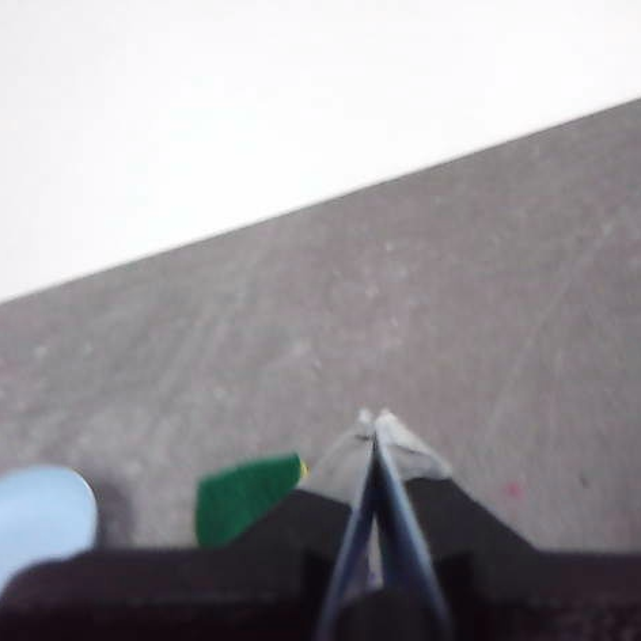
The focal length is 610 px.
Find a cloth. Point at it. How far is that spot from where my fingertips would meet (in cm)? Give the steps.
Where the fingertips would meet: at (375, 431), depth ≈ 13.4 cm
Cloth: at (247, 497), depth ≈ 34.7 cm
Ahead = object depth - fingertip depth = 34.7 - 13.4 = 21.3 cm
Right of the fingertips ≈ -7.2 cm
Down from the fingertips ≈ 7.8 cm
Total distance = √(ahead² + right² + down²) = √(21.3² + (-7.2)² + 7.8²) = 23.8 cm
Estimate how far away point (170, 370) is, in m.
0.574
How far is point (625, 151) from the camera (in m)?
0.621
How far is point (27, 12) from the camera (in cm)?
70.3
